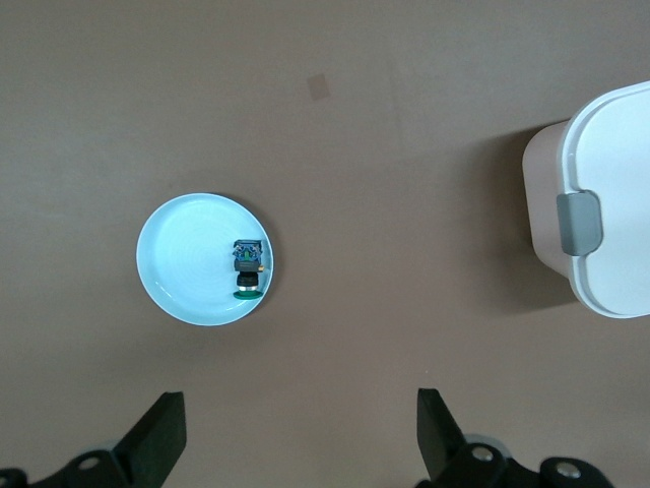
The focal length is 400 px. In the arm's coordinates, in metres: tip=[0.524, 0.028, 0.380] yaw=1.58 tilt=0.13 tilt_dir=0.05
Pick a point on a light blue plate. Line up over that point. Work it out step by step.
Light blue plate: pixel (184, 256)
Going straight down, the gripper lands at: (319, 233)
Offset right in the picture ≈ -0.188 m
Offset up in the picture ≈ -0.028 m
Picture right, in the arm's axes = (cos(yaw), sin(yaw)) = (cos(1.58), sin(1.58)) = (-0.009, 1.000)
Picture up, in the arm's axes = (-sin(yaw), cos(yaw)) = (-1.000, -0.009)
Move = offset right · picture right + offset up · picture up = -0.188 · (-0.009, 1.000) + (-0.028) · (-1.000, -0.009) = (0.030, -0.188) m
New position = tip + move = (0.524, 0.028) + (0.030, -0.188) = (0.554, -0.160) m
Length of the move = √(0.030² + (-0.188)²) = 0.190 m
Lined up before the move (within 0.02 m)? 0.190 ≥ 0.02, so no
